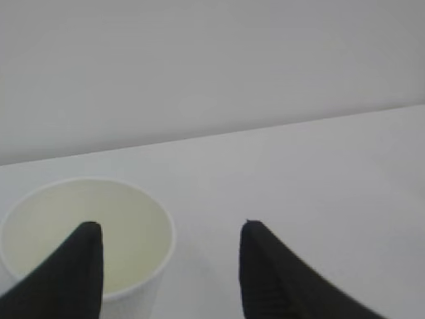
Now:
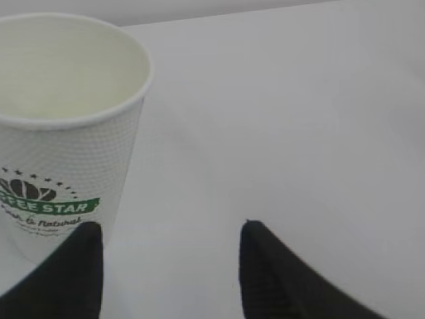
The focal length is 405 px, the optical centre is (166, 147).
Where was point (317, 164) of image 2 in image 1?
hidden
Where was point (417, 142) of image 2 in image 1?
[411, 258]
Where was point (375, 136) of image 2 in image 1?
[371, 252]
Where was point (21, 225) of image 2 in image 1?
out of view
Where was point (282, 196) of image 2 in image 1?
out of view
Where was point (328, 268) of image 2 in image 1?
out of view
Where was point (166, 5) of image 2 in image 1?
[169, 121]
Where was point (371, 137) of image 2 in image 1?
[367, 254]
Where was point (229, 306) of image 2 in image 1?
out of view
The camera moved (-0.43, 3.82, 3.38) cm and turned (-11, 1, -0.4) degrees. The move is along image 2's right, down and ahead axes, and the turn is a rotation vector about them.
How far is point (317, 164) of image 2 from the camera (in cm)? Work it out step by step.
Same point in image 1: hidden, so can't triangulate
Depth ≈ 36.4 cm
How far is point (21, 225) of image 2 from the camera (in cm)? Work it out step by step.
Same point in image 1: out of view, so can't triangulate
Depth ≈ 23.1 cm
